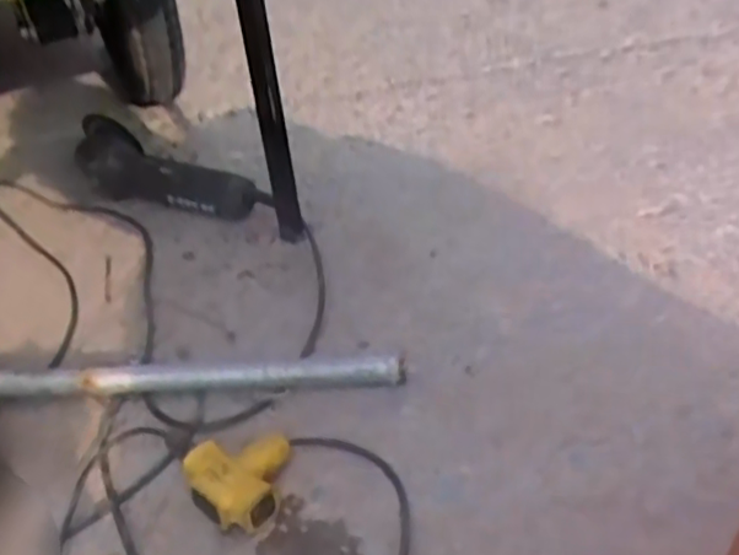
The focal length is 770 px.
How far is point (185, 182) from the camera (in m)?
0.968
